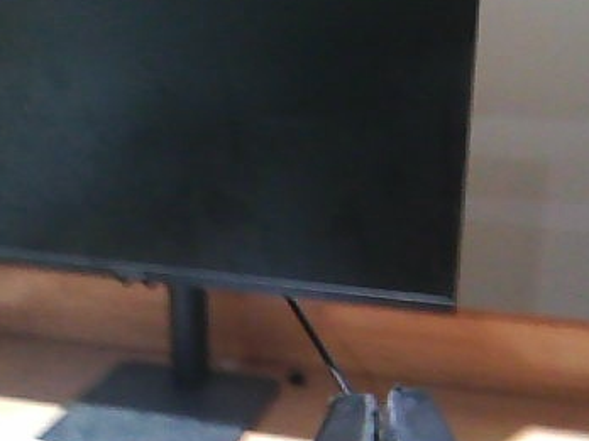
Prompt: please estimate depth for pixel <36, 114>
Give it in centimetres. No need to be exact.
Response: 70 centimetres.

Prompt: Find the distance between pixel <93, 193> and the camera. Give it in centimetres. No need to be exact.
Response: 70 centimetres.

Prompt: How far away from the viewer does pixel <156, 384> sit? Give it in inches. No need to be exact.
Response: The camera is 33 inches from pixel <156, 384>.

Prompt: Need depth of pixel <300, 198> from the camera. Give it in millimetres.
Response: Estimated at 641 millimetres.

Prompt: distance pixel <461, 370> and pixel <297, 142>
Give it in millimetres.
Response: It's about 328 millimetres.

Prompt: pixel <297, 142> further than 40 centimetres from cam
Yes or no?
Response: yes

